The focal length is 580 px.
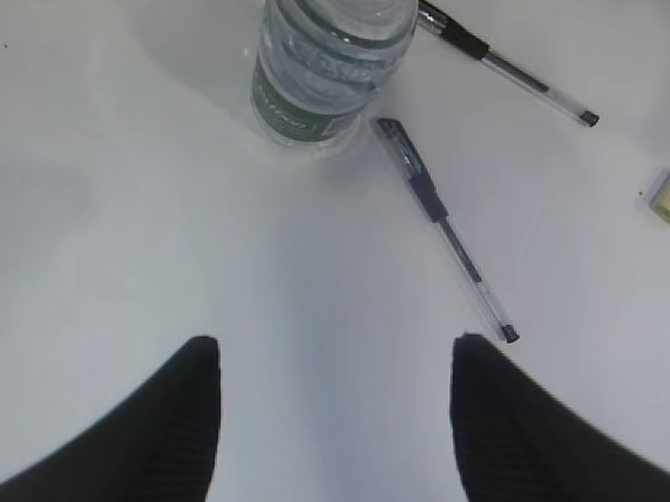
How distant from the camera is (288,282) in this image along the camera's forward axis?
321 millimetres

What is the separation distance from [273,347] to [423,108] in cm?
16.5

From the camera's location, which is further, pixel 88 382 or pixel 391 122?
pixel 391 122

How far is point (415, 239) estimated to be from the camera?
0.338m

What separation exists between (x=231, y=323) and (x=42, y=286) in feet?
0.318

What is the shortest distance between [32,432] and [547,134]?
1.089ft

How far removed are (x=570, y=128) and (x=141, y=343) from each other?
0.284 m

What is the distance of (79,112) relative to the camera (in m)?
0.303

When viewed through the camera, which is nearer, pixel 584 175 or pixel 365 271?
pixel 365 271

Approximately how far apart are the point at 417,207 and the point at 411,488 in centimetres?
15.8

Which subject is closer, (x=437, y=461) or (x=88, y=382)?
(x=88, y=382)

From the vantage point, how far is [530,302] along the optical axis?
35.1 centimetres

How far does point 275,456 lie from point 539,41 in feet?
0.961

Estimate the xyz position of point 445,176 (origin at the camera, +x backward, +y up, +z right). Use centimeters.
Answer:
(-34.3, 4.4, 6.6)

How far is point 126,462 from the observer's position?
75 mm

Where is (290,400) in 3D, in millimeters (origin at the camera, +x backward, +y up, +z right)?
(-318, -81, -24)

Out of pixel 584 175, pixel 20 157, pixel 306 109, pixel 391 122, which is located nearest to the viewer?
pixel 306 109

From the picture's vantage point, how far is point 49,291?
0.296 m

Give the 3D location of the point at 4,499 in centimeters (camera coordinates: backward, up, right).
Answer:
(-6.7, -2.8, -3.8)

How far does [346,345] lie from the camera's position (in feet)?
1.069

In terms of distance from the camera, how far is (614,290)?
0.362m

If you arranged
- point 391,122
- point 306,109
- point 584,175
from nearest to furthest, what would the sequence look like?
point 306,109 < point 391,122 < point 584,175

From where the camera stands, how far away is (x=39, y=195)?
29.7cm
